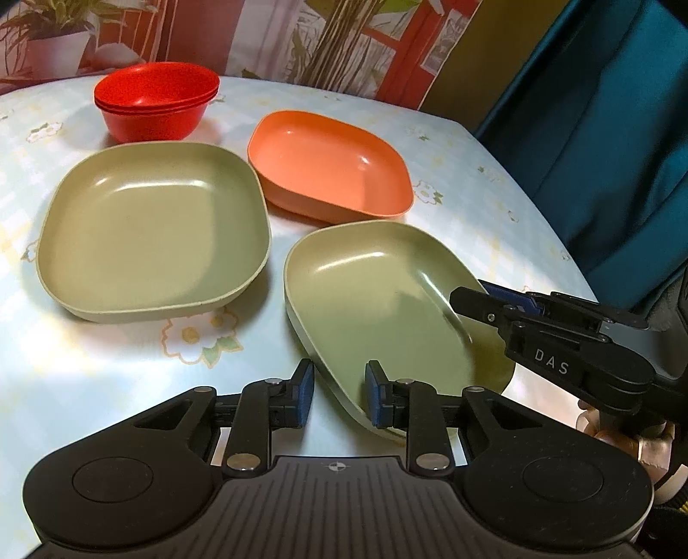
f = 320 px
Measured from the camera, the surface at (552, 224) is 454 mm away.
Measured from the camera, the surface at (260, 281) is 181 mm away.
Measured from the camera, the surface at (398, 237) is 212 mm away.
